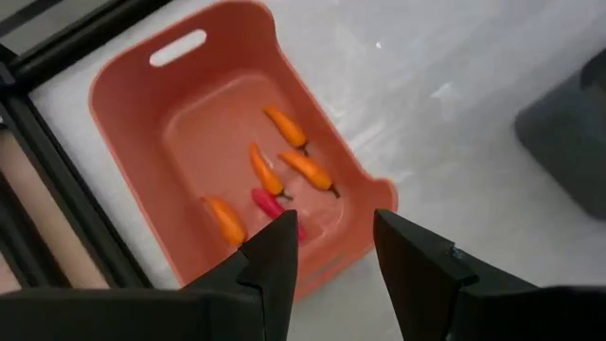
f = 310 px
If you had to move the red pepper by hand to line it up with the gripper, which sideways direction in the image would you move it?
right
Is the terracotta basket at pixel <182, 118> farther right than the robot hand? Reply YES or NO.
NO
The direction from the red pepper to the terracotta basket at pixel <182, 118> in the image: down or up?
up
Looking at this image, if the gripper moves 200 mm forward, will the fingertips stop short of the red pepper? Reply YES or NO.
NO
